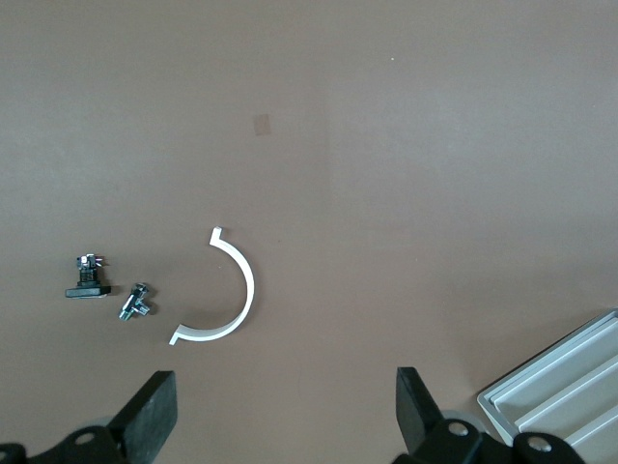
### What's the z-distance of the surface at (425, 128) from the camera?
About 56.5 cm from the camera.

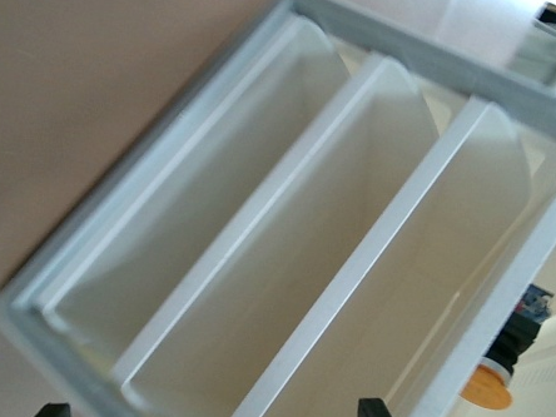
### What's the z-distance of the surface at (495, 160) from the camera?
About 31.9 cm from the camera.

